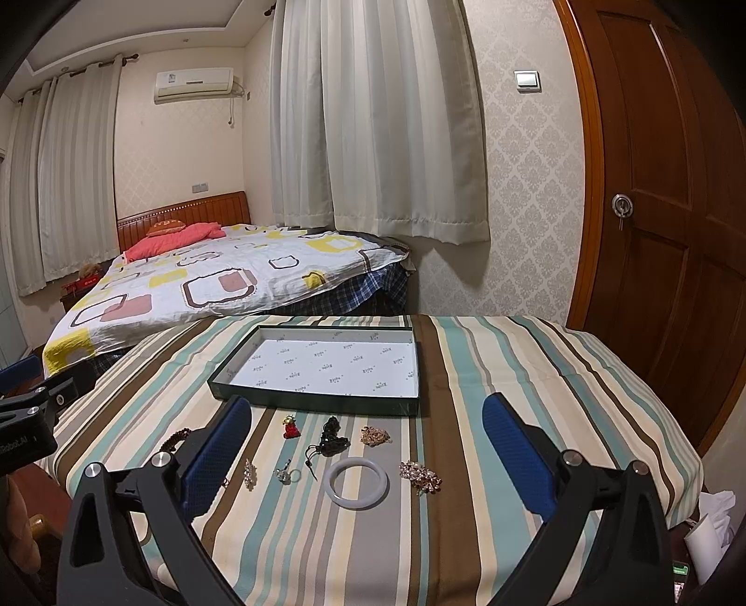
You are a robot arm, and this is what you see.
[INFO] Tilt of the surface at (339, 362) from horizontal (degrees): 1
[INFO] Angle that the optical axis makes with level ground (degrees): 22
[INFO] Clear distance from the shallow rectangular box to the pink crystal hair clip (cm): 8.1
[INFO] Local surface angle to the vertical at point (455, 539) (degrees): 90
